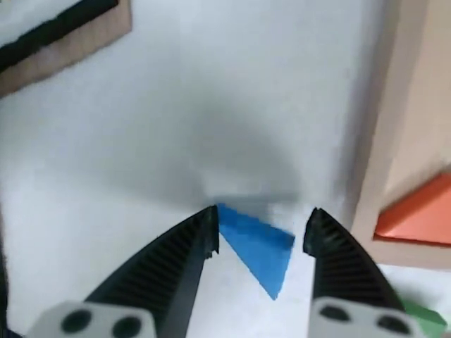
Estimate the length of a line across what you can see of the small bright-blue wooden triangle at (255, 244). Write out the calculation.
Physical size ≈ 1.9 cm
Edge pixels: (238, 258), (277, 227)
Size in the image = √((277 − 238)² + (258 − 227)²) = 50 px
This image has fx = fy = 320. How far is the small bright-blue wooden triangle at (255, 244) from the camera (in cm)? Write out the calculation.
Depth = focal length × physical size ÷ size in the image = 320 × 1.9 ÷ 50 = 12.2 cm
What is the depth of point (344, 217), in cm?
13.1
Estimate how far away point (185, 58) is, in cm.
10.8
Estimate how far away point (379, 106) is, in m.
0.115
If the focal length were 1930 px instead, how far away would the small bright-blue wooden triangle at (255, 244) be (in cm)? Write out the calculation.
Depth = focal length × physical size ÷ size in the image = 1930 × 1.9 ÷ 50 = 73.3 cm
